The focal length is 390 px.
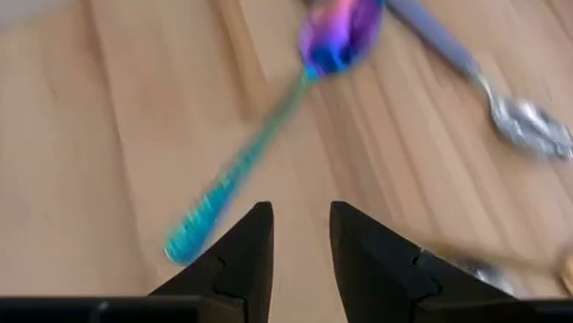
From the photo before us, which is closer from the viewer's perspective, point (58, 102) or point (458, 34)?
point (58, 102)

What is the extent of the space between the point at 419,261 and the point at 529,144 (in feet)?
0.754

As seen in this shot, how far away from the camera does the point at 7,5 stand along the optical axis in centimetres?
23.1

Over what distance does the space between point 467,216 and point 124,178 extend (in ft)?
0.665

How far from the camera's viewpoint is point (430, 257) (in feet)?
0.243

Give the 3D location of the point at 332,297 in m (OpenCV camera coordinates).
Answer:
(0.024, 0.073, 0.214)

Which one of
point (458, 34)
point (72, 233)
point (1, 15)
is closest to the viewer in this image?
point (72, 233)

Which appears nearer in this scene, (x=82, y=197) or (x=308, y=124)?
(x=82, y=197)

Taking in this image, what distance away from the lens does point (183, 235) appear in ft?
0.687

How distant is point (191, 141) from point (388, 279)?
176 millimetres

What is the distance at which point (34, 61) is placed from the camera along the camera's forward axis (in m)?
0.226

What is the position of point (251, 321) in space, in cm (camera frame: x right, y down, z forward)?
(-0.6, 2.5, 6.3)

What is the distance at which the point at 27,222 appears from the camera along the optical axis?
200 millimetres

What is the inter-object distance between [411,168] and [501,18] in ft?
0.474

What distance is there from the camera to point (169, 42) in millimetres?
243

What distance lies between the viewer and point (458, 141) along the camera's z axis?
253 mm

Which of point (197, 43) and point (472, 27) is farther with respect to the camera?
point (472, 27)

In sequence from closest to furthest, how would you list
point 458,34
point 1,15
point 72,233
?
point 72,233, point 1,15, point 458,34

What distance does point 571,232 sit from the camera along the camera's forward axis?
247mm

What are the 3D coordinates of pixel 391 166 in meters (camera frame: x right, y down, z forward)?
(0.064, 0.003, 0.241)

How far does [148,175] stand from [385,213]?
0.138 meters

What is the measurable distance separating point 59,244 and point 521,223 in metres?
0.266

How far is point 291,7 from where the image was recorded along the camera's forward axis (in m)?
0.264
